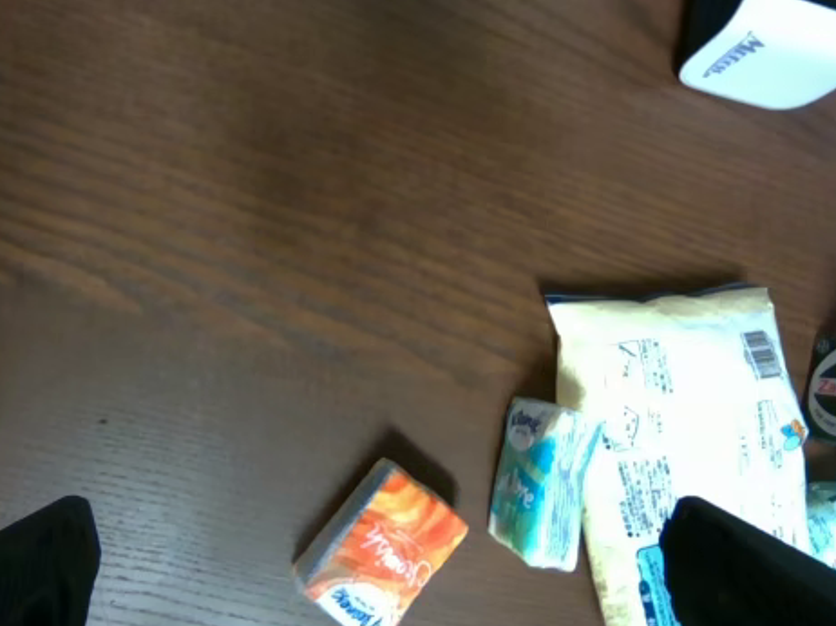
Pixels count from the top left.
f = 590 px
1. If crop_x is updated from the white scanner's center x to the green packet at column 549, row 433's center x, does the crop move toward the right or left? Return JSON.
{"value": "left"}
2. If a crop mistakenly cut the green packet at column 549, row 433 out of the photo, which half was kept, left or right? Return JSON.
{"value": "left"}
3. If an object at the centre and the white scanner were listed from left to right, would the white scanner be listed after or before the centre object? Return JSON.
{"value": "after"}
